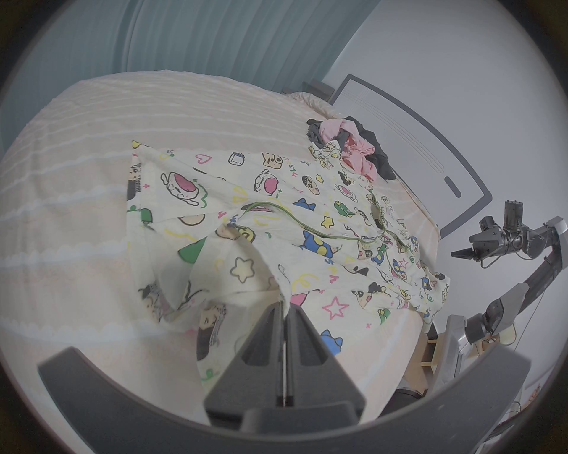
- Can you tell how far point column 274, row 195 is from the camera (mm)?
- I'd say 220 millimeters.
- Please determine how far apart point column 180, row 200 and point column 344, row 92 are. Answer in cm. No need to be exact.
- Straight line: 164 centimeters.
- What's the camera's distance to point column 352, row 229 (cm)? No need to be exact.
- About 26 centimeters from the camera.
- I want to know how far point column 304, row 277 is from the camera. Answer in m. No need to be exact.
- 0.14 meters, roughly.
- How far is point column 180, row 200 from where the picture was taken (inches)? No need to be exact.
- It's about 6 inches away.
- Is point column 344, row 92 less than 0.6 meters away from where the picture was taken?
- No.
